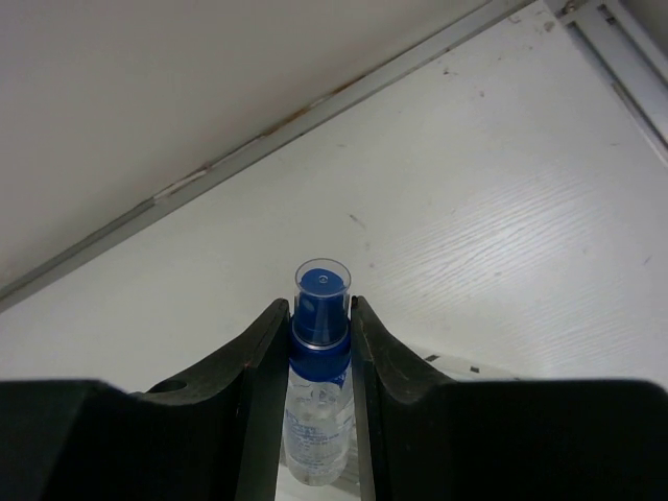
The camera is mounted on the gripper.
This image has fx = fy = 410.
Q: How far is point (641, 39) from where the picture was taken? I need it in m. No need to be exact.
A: approx. 0.37 m
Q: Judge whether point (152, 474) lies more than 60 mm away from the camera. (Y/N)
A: N
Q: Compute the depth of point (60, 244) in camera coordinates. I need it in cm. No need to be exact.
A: approx. 54 cm
